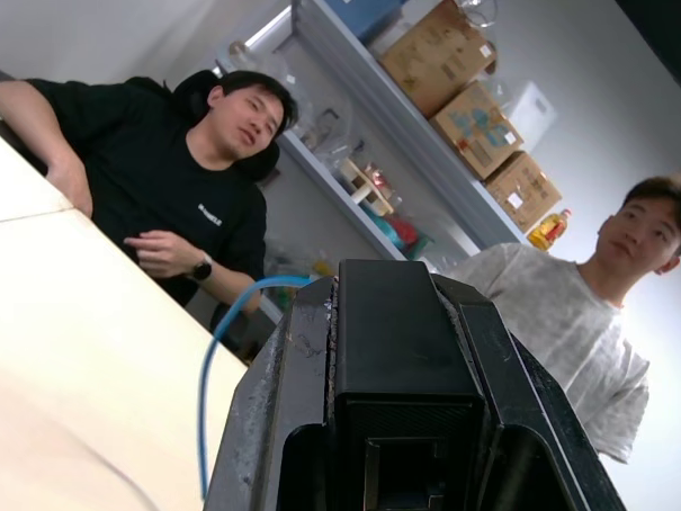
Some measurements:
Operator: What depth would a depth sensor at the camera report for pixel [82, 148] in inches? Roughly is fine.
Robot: Roughly 35 in.
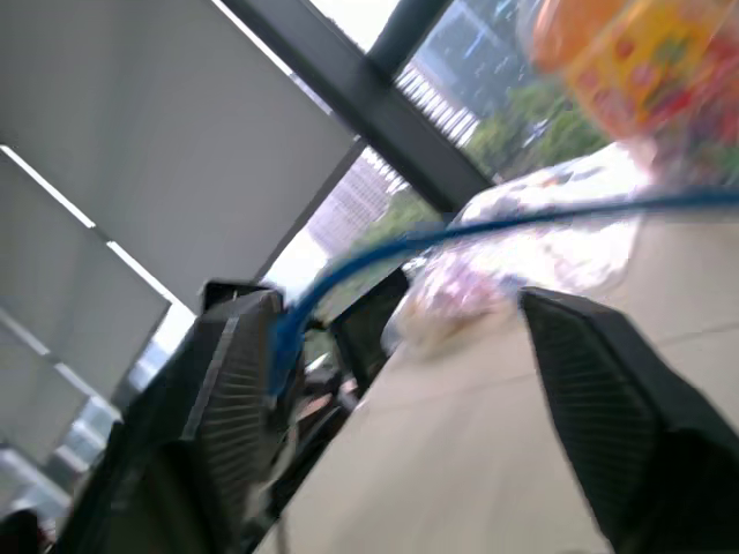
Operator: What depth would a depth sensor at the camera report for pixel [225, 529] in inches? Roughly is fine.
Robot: Roughly 3 in.
